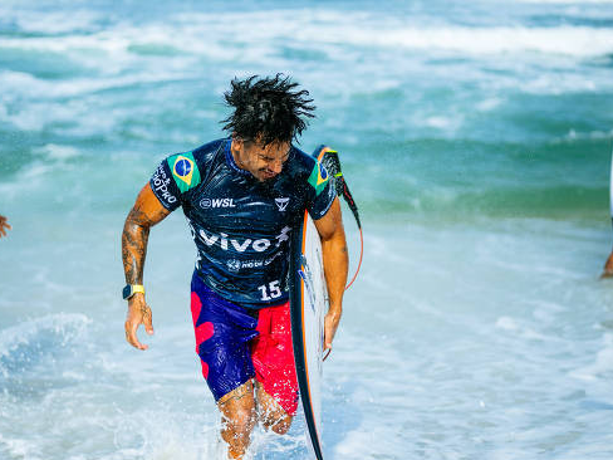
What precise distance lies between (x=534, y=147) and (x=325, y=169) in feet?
39.1

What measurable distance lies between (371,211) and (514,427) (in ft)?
21.7

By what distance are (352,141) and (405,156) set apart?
1.21m

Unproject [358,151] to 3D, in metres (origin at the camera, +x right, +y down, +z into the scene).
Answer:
(0.91, -1.38, 14.62)

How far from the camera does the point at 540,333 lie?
6859 mm

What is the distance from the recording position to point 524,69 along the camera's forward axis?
21540mm

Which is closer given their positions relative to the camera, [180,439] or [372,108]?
[180,439]

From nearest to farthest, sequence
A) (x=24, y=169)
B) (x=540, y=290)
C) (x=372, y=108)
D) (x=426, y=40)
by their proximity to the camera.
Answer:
(x=540, y=290) → (x=24, y=169) → (x=372, y=108) → (x=426, y=40)

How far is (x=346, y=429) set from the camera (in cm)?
494

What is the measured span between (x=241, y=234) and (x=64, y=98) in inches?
582

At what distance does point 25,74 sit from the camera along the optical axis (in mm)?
19238

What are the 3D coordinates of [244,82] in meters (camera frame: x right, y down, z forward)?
(-0.27, -0.65, 3.61)

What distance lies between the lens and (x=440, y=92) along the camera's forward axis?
60.6ft

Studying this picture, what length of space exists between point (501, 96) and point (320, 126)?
191 inches

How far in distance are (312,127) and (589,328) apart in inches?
391

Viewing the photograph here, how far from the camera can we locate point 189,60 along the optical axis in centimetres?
2084

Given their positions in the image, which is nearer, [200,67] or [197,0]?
[200,67]

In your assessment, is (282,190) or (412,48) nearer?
(282,190)

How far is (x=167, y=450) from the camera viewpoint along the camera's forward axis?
14.7 feet

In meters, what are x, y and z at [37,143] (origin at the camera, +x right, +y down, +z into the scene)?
(-4.69, -1.50, 14.19)

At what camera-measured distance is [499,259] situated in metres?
9.09

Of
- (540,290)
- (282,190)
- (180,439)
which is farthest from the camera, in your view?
(540,290)

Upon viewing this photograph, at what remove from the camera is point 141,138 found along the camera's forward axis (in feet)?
48.3
